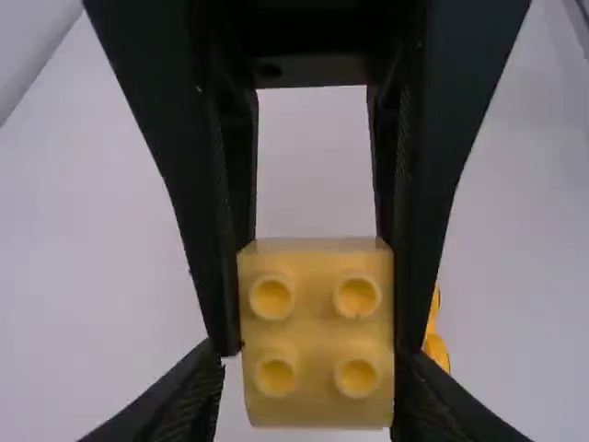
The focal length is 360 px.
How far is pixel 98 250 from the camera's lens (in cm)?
32.2

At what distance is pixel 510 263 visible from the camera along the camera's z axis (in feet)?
1.011

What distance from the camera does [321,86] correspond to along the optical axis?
0.379ft

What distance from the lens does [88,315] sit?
29.3 cm

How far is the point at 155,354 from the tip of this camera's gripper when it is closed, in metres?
0.225

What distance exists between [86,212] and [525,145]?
0.446 meters

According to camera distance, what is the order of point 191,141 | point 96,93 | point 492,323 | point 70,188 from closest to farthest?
point 191,141 → point 492,323 → point 70,188 → point 96,93

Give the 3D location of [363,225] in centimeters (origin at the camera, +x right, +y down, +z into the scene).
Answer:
(5.6, 0.1, 32.9)

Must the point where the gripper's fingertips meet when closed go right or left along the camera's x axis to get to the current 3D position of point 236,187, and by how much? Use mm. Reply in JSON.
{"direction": "left", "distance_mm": 18}

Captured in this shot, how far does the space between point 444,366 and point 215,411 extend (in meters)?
0.200

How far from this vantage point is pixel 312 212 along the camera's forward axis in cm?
33.7

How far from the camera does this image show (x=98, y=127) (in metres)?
0.396

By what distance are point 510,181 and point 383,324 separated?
1.117 ft

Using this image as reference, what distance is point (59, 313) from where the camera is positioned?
0.965 ft

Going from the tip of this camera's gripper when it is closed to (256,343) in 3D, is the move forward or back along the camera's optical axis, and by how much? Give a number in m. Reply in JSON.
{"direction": "back", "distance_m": 0.022}

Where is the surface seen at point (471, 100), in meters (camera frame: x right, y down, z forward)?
(0.027, -0.020, 0.056)

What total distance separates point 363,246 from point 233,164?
42mm

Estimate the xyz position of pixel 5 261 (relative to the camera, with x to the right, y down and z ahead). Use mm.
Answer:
(-266, 33, 319)

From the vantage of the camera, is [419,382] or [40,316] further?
[40,316]

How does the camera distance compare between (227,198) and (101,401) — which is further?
(101,401)

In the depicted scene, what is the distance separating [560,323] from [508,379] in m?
0.066

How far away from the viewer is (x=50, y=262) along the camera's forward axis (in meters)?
0.317

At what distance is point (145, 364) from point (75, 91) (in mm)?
342

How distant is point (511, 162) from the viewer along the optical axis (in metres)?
0.361

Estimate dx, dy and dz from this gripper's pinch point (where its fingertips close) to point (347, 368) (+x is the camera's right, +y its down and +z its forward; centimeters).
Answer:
(0.9, -0.5, -2.2)

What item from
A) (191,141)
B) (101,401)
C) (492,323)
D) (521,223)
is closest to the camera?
(191,141)

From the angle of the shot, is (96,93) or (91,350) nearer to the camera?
(91,350)
